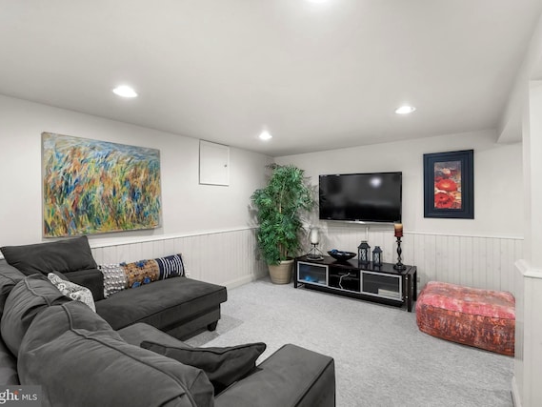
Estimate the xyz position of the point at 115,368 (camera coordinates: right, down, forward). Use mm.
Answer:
(-400, 427, 735)

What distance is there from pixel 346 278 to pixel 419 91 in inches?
105

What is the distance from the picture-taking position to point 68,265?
248 centimetres

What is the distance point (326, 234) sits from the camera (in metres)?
4.77

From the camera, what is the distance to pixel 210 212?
13.8ft

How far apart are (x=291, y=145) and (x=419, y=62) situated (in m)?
2.66

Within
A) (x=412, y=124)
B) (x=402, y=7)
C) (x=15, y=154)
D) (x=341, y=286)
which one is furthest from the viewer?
(x=341, y=286)

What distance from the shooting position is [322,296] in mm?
3973

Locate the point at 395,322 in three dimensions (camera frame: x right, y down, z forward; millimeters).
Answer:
(1412, 1342, 3090)

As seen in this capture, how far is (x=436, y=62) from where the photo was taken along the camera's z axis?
1780 mm

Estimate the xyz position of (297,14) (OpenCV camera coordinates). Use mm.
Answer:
(132, -913, 1343)

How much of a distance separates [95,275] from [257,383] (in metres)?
2.14

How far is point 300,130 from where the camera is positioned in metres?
3.47

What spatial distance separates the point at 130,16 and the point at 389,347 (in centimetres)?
312

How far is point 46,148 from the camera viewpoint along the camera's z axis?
8.67 feet

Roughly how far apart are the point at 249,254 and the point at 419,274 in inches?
104

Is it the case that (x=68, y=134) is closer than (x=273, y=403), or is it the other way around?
(x=273, y=403)

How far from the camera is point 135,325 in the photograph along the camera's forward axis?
2.04m

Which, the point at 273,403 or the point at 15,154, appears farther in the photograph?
the point at 15,154

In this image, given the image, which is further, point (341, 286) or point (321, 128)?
point (341, 286)

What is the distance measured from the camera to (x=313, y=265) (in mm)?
4323

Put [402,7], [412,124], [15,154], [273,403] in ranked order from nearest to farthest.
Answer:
[273,403] < [402,7] < [15,154] < [412,124]

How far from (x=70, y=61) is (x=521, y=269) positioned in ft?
10.1
